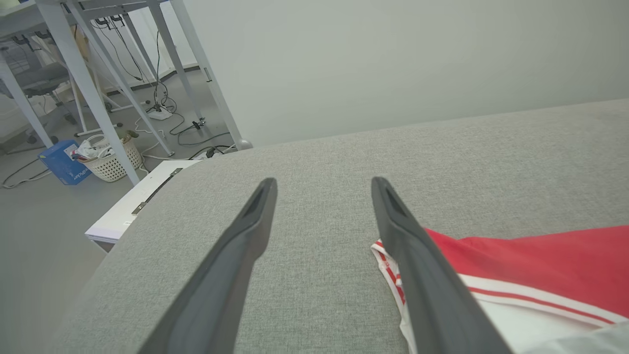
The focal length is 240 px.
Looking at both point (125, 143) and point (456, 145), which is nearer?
point (456, 145)

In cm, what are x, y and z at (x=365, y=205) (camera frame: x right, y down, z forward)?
(5.5, 4.1, 26.5)

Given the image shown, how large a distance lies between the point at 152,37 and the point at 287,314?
2844mm

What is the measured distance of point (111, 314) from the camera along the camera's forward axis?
229 millimetres

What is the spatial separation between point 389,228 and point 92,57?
312.3cm

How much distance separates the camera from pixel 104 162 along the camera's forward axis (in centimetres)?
113.0

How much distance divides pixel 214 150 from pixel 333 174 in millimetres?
1018

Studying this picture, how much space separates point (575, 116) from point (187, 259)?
556 millimetres

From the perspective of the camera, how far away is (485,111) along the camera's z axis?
1.909 feet

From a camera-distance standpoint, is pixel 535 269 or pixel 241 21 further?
pixel 241 21

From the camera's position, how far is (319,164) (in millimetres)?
343

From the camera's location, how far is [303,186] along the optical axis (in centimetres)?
31.2

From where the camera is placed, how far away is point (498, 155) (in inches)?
11.34

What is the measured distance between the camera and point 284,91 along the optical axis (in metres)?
0.606

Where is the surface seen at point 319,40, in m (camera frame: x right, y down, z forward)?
(0.009, -0.280, 0.522)

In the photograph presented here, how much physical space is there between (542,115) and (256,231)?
1.528 feet

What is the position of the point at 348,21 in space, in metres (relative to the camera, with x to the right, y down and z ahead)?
(0.067, -0.304, 0.493)

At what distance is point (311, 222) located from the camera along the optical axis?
263mm

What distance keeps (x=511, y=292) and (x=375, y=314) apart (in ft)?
0.310

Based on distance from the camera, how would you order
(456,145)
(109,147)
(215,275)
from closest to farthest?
(215,275), (456,145), (109,147)

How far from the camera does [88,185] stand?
1253mm

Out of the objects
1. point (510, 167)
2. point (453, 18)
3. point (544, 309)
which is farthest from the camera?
point (453, 18)

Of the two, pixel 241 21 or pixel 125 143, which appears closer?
pixel 241 21
